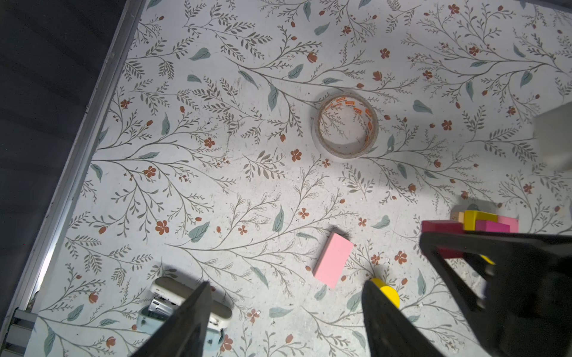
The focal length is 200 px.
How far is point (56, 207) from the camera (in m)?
0.289
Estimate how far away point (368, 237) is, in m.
0.281
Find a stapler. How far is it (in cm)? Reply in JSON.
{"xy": [171, 293], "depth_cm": 23.7}
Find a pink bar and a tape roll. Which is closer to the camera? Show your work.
Pink bar: pixel (328, 269), depth ≈ 26.0 cm
Tape roll: pixel (346, 127), depth ≈ 30.3 cm
Comparison: 26.0 < 30.3
Closer: pink bar
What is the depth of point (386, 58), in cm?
32.1
